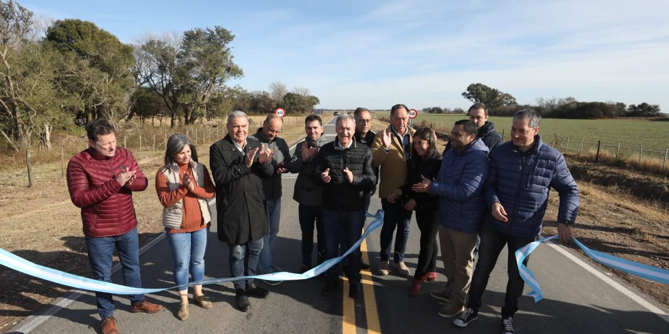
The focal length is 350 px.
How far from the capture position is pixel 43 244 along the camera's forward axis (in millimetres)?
5234

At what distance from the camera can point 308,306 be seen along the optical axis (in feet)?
11.8

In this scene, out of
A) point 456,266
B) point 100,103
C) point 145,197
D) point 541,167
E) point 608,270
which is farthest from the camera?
point 100,103

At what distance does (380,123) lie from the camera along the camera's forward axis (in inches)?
1923

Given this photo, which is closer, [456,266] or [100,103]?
[456,266]

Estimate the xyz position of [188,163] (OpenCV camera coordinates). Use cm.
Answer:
(-142, -3, 341)

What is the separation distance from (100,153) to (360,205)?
2481 mm

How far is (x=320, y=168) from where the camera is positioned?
373cm

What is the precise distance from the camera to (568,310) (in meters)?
3.56

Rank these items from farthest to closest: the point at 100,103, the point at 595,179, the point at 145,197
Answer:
the point at 100,103, the point at 595,179, the point at 145,197

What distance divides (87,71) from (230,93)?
16.4 meters

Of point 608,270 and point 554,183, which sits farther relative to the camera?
point 608,270

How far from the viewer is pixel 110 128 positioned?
3.08 meters

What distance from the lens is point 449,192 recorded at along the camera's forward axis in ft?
10.6

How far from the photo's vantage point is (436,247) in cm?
410

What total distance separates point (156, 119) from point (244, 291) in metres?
38.6

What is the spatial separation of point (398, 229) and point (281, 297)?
166 centimetres

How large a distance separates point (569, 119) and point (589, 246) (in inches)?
3285

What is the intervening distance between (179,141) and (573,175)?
627 inches

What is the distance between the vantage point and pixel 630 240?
586 cm

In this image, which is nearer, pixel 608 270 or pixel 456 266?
pixel 456 266

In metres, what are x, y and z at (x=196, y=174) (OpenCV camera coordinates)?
(-1.35, 0.07, 3.42)

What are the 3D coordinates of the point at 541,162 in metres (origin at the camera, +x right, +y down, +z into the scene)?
(1.72, -0.04, 2.92)
